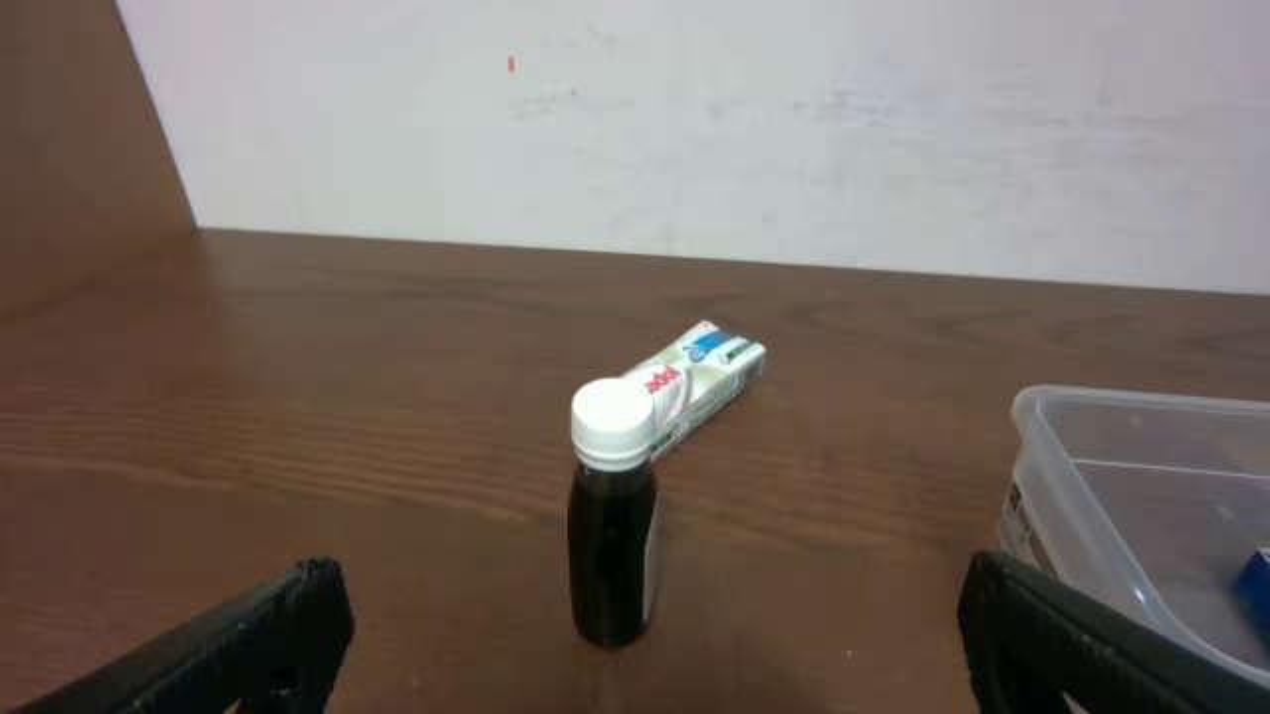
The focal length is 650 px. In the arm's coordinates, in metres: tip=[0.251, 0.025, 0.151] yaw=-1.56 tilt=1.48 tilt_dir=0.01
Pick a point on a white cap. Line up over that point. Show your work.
White cap: at (614, 423)
Spot straight below the gripper: below the image
Error right in the image ≈ -0.007 m
Error up in the image ≈ 0.117 m
Image right, in the arm's axes = (cos(yaw), sin(yaw)) = (cos(-1.56), sin(-1.56)) = (0.011, -1.000)
Image up, in the arm's axes = (-sin(yaw), cos(yaw)) = (1.000, 0.011)
Move = error right · image right + error up · image up = -0.007 · (0.011, -1.000) + 0.117 · (1.000, 0.011) = (0.117, 0.008) m
Target = tip + move = (0.251, 0.025) + (0.117, 0.008) = (0.368, 0.033) m
Distance to move = √(0.117² + 0.008²) = 0.117 m
Lined up before moving (within 0.02 m)? 0.117 ≥ 0.02, so no
